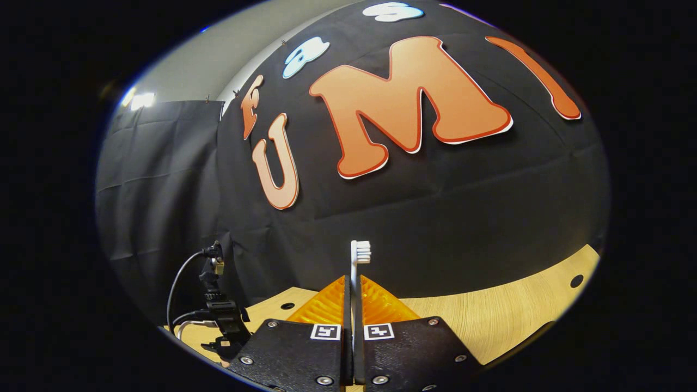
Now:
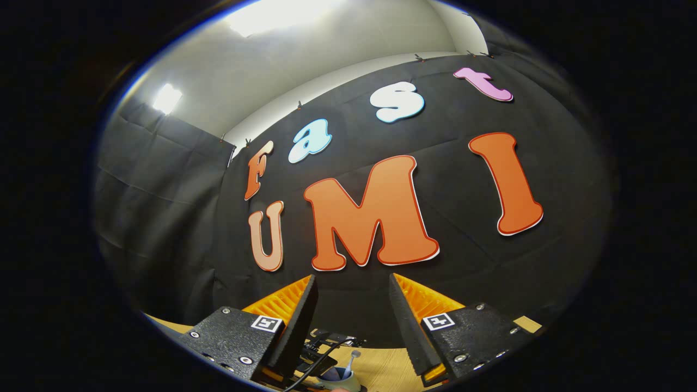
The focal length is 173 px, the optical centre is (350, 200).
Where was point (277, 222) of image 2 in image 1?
[283, 138]
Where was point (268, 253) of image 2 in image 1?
[280, 184]
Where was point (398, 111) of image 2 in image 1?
[398, 15]
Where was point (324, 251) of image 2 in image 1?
[353, 148]
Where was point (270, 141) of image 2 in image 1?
[259, 76]
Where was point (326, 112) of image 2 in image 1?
[316, 33]
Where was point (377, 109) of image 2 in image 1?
[373, 16]
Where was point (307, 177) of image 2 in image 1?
[310, 79]
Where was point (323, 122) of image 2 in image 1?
[315, 38]
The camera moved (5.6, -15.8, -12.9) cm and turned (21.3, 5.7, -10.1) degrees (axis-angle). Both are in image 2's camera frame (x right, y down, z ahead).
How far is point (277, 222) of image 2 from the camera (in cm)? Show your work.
Same point in image 1: (283, 138)
Lens distortion: too large to triangulate
Depth by eye ≈ 61.0 cm
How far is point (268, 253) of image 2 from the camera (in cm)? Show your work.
Same point in image 1: (280, 184)
Lens distortion: too large to triangulate
Depth by eye ≈ 61.0 cm
